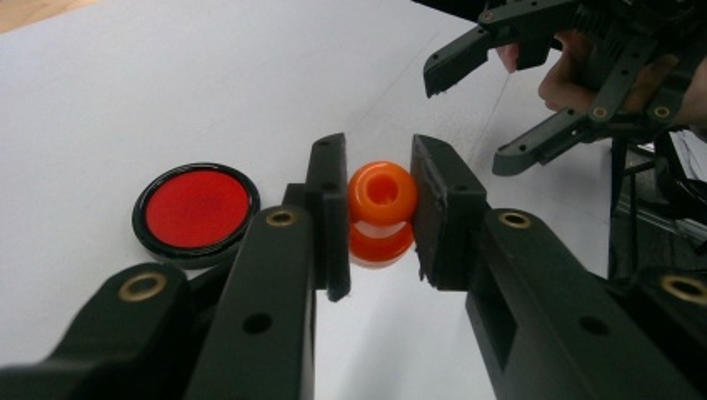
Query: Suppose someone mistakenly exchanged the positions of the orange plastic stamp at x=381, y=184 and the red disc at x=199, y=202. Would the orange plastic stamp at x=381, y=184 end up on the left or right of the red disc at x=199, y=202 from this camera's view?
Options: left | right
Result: left
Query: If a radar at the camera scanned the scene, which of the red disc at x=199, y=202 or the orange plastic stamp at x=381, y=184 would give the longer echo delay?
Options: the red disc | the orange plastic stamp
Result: the red disc
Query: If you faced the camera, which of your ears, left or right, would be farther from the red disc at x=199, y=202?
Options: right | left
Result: left
